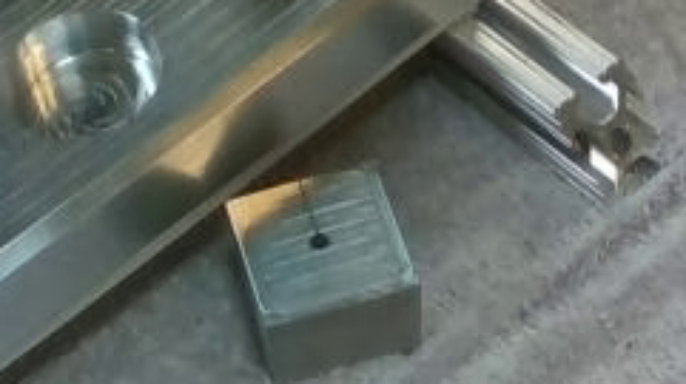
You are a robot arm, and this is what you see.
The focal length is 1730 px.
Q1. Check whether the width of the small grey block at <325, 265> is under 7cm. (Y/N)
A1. Y.

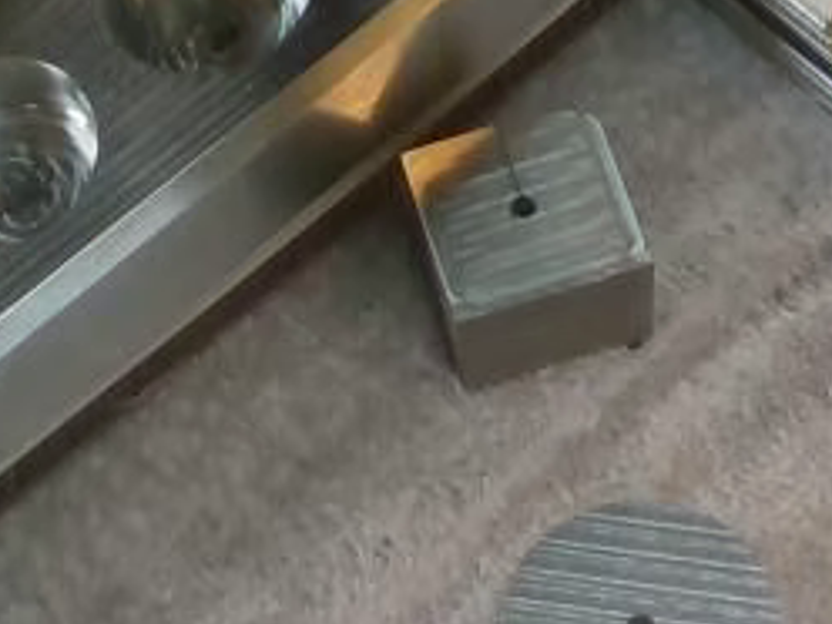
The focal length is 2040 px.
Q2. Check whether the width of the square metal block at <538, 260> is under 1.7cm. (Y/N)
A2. N.

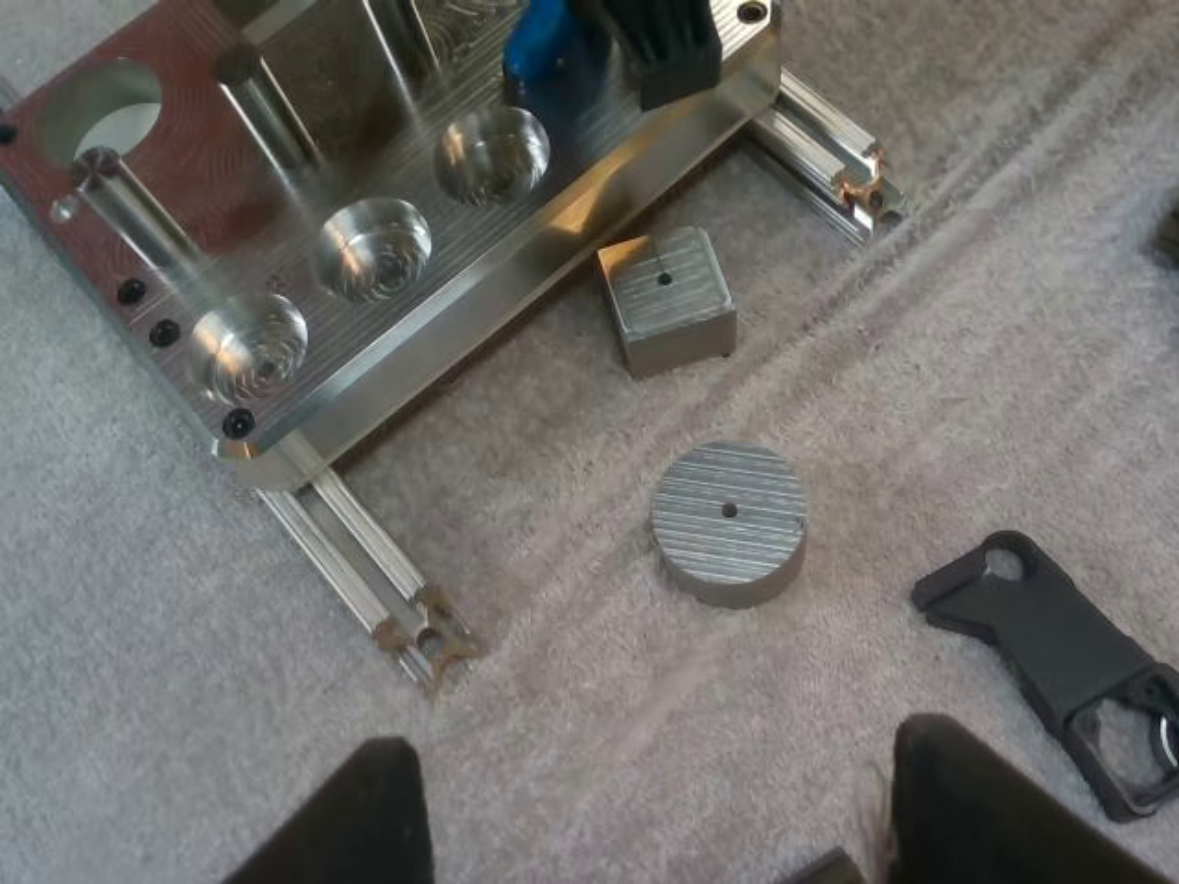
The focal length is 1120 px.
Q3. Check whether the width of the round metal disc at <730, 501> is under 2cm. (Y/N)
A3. N.

